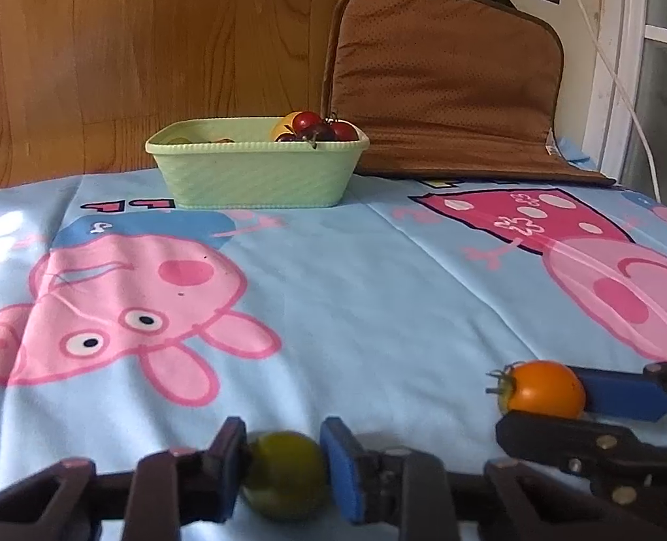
Q1. How far is the brown cushion at (x=449, y=83) from where the picture was taken? Measure in millimetres.
A1. 596 mm.

Q2. How far away does the green tomato at (x=283, y=482) sit from the point where this was shot? Measure in millimetres.
A2. 129 mm.

Q3. Tell me: pixel (x=473, y=186) or the light green basket at (x=213, y=175), which is nearer the camera?
A3. The light green basket at (x=213, y=175).

Q4. Please tell me the depth of the wooden board at (x=50, y=18) as seen from the camera. Measure in millimetres.
A4. 407 mm.

Q5. Pixel (x=12, y=121): more than 230 mm from the lens or not? (Y/N)
A5. Y.

Q6. What is the direct line distance between the brown cushion at (x=449, y=83) and the green tomato at (x=283, y=482)? Measure in millimetres.
A6. 584 mm.

Q7. Give me the range from the camera to pixel (x=457, y=236). Measure in millimetres.
A7. 340 mm.

